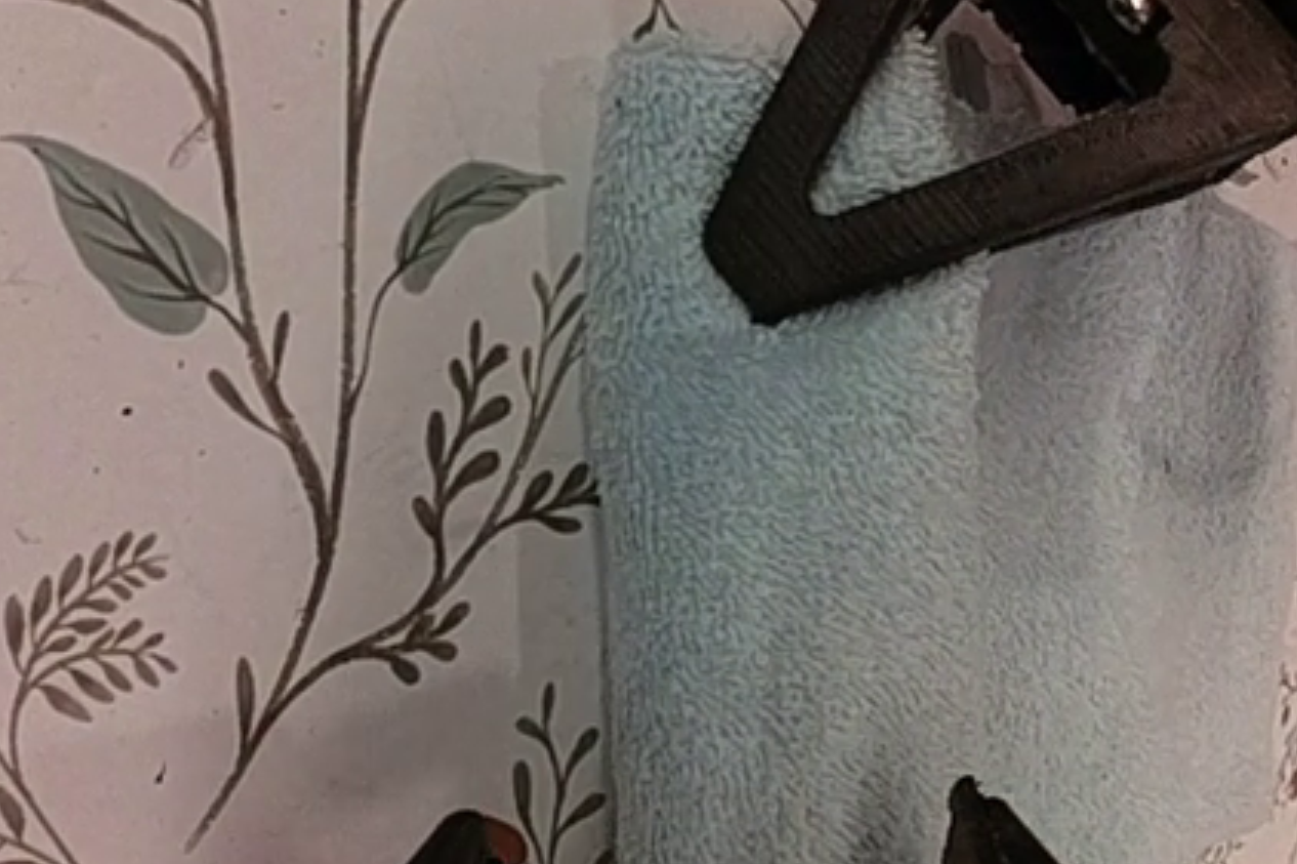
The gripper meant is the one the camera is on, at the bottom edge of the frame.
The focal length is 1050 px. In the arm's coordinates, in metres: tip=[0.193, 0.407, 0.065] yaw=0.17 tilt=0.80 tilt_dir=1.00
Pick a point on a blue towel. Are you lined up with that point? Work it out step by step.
Blue towel: at (942, 527)
Where the gripper would land if it went straight down: (503, 732)
Offset right in the image ≈ 0.046 m
Offset up in the image ≈ 0.029 m
Image right, in the arm's axes = (cos(yaw), sin(yaw)) = (cos(0.17), sin(0.17)) = (0.986, 0.169)
Image up, in the arm's axes = (-sin(yaw), cos(yaw)) = (-0.169, 0.986)
Move = offset right × image right + offset up × image up = 0.046 × (0.986, 0.169) + 0.029 × (-0.169, 0.986) = (0.040, 0.036) m
Goal = tip + move = (0.193, 0.407) + (0.040, 0.036) = (0.233, 0.443) m
Length of the move = √(0.040² + 0.036²) = 0.054 m
Lined up (within 0.02 m)? 0.054 ≥ 0.02, so no
